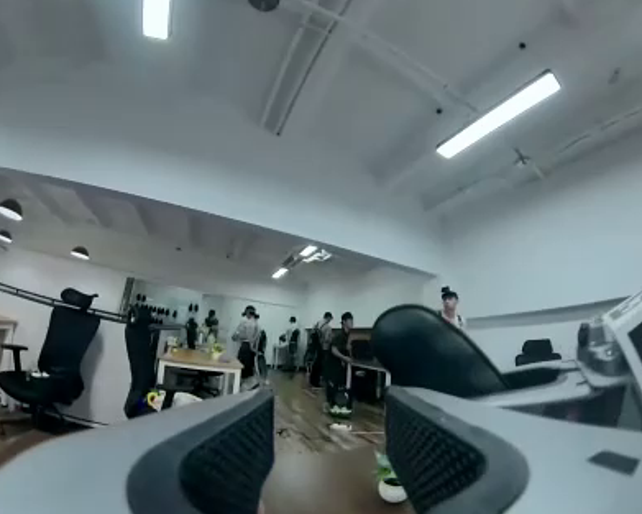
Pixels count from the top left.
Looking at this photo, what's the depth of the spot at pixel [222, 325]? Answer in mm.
Around 4801 mm.
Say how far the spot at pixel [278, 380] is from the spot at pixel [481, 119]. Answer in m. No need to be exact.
My estimate is 5.88 m.
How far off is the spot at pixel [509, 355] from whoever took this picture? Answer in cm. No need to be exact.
Maybe 243 cm.
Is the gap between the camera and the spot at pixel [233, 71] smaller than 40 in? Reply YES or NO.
NO
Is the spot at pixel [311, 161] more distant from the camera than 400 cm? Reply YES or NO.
NO
